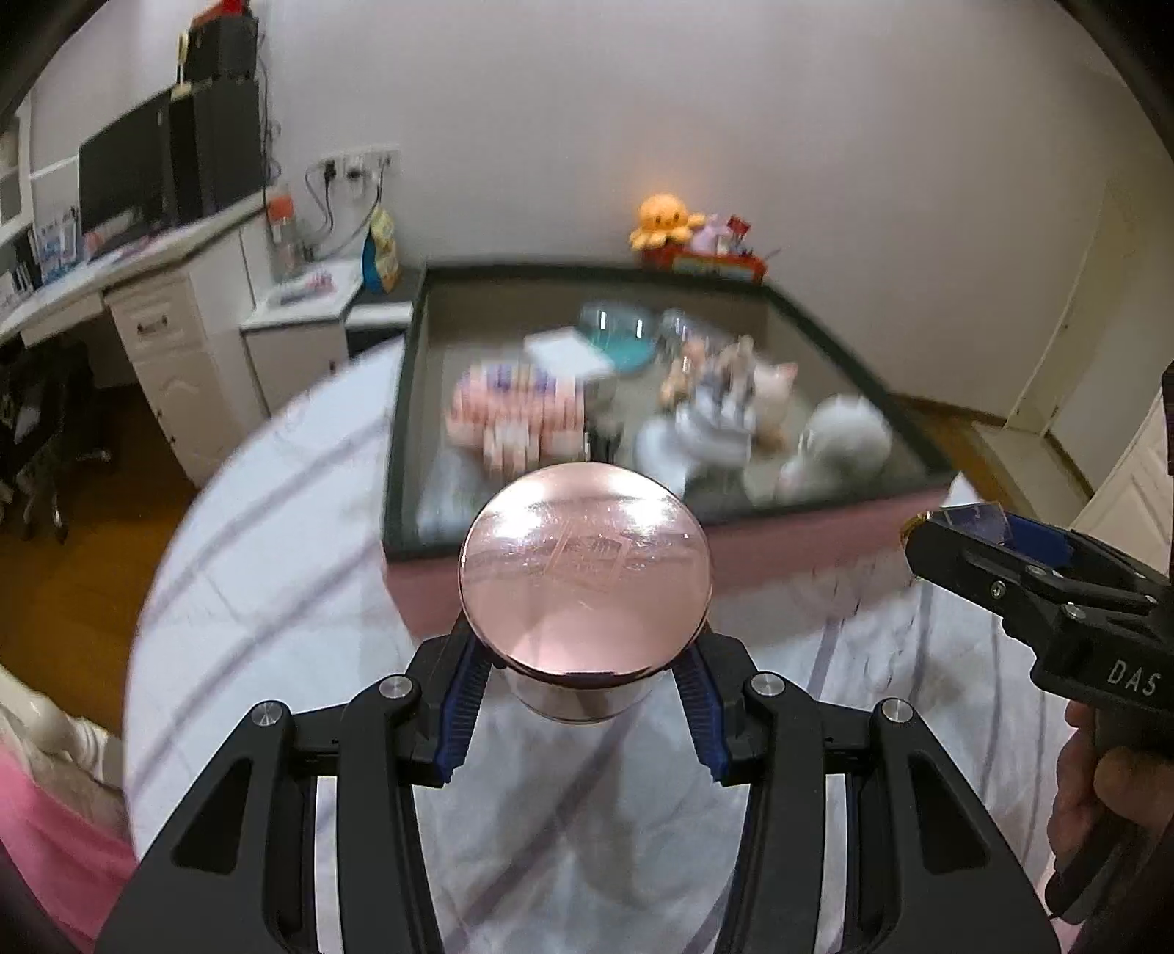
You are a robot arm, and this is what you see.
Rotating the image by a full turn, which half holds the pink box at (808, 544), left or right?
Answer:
right
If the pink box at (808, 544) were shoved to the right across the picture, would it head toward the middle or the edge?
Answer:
the edge
